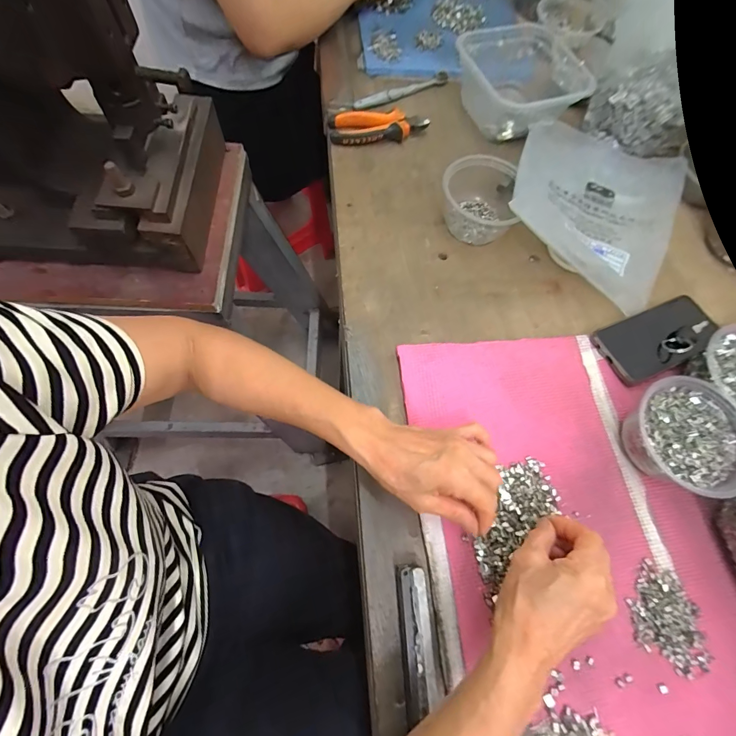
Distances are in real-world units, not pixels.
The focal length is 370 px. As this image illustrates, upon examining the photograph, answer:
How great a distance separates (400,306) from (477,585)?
312 mm

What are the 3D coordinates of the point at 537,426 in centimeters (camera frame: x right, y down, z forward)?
(18.6, 6.4, 40.7)

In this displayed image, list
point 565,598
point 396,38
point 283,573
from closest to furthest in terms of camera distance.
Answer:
point 565,598 < point 283,573 < point 396,38

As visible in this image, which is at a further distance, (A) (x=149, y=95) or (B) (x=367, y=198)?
(B) (x=367, y=198)

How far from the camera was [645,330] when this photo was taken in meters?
0.45

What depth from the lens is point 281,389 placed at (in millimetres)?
335

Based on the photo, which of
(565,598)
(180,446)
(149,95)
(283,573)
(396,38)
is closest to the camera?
(565,598)

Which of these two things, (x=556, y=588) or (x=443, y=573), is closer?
(x=556, y=588)

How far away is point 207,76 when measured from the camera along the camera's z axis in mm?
692

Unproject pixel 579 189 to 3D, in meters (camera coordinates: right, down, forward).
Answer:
(0.288, -0.243, 0.505)

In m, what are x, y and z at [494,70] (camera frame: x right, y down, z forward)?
(0.208, -0.491, 0.611)

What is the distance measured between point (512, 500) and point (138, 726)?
13.34 inches

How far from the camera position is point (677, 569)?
363mm

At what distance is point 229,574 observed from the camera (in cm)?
46.4

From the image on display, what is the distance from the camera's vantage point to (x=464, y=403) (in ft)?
1.35

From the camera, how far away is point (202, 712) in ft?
1.33

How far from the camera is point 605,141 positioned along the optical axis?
21.95 inches

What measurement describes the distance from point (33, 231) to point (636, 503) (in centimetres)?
75.8

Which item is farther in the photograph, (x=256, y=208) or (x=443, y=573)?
(x=256, y=208)

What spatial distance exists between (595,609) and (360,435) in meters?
0.21

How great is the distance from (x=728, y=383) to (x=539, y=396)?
185mm

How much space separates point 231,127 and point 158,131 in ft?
1.36

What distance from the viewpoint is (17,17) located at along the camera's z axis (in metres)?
0.29
